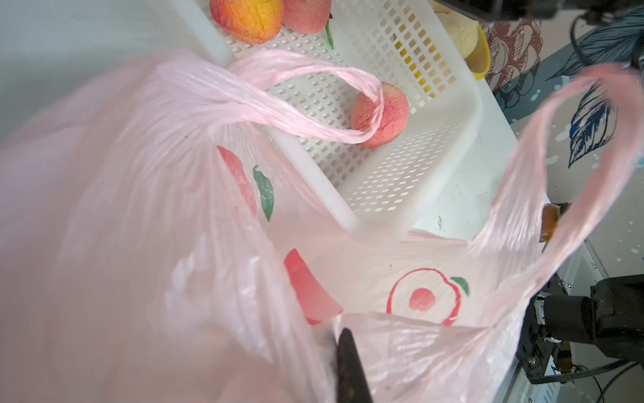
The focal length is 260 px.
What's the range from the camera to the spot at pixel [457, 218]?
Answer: Along the camera's viewing axis, the spot at pixel [457, 218] is 15.2 in out.
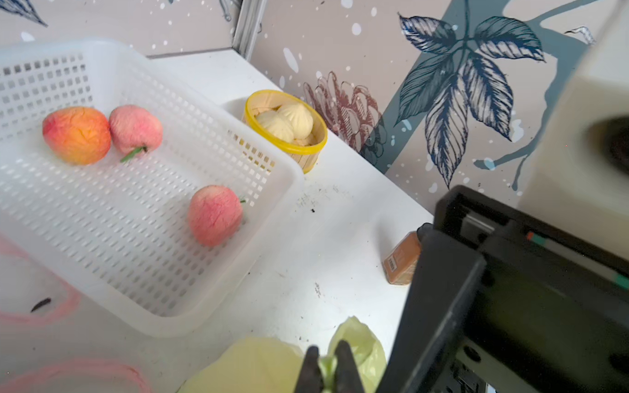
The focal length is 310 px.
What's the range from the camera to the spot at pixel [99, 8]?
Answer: Along the camera's viewing axis, the spot at pixel [99, 8] is 21.5 in out.
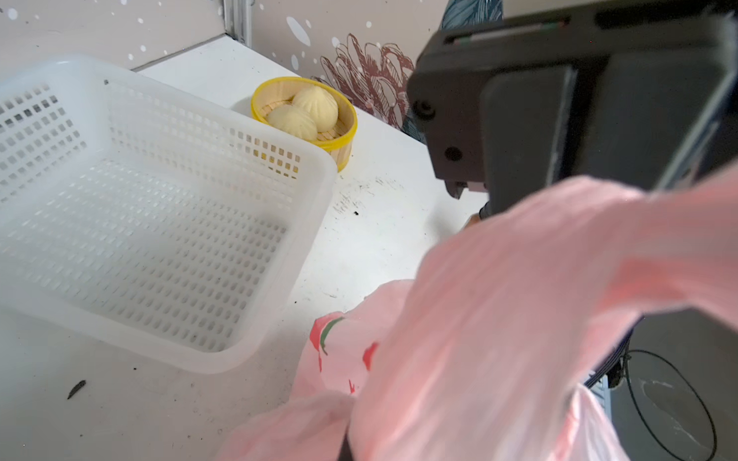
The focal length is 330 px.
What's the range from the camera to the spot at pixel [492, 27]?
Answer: Along the camera's viewing axis, the spot at pixel [492, 27] is 4.0 in out.
